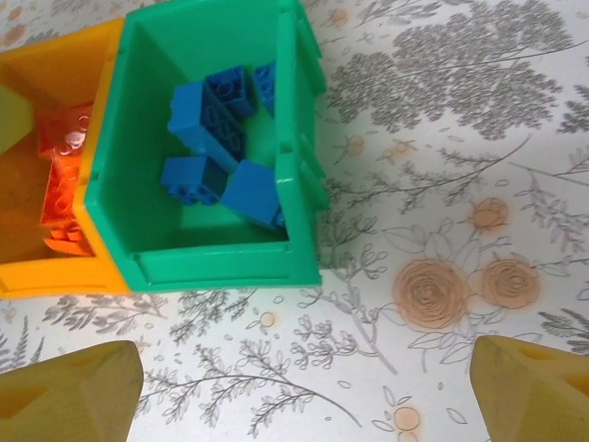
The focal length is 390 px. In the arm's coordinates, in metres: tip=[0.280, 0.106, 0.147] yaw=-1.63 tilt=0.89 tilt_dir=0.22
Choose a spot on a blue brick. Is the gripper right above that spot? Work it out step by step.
Blue brick: pixel (193, 179)
Spot straight below the gripper: (385, 365)
Offset right in the image ≈ -0.104 m
Offset up in the image ≈ 0.113 m
Image right, in the arm's axes = (cos(yaw), sin(yaw)) = (cos(-1.63), sin(-1.63)) = (-0.059, -0.998)
Image up, in the arm's axes = (-sin(yaw), cos(yaw)) = (0.998, -0.059)
Move = offset right · image right + offset up · image up = -0.104 · (-0.059, -0.998) + 0.113 · (0.998, -0.059) = (0.119, 0.097) m
New position = tip + move = (0.280, 0.106) + (0.119, 0.097) = (0.399, 0.203) m
Length of the move = √(0.119² + 0.097²) = 0.154 m
Lined up (within 0.02 m)? 0.154 ≥ 0.02, so no
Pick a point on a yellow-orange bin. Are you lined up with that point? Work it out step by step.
Yellow-orange bin: pixel (62, 73)
Spot straight below the gripper: (385, 365)
Offset right in the image ≈ -0.214 m
Offset up in the image ≈ 0.213 m
Image right, in the arm's axes = (cos(yaw), sin(yaw)) = (cos(-1.63), sin(-1.63)) = (-0.059, -0.998)
Image up, in the arm's axes = (-sin(yaw), cos(yaw)) = (0.998, -0.059)
Move = offset right · image right + offset up · image up = -0.214 · (-0.059, -0.998) + 0.213 · (0.998, -0.059) = (0.225, 0.201) m
New position = tip + move = (0.280, 0.106) + (0.225, 0.201) = (0.505, 0.307) m
Length of the move = √(0.225² + 0.201²) = 0.302 m
Lined up (within 0.02 m)? 0.302 ≥ 0.02, so no
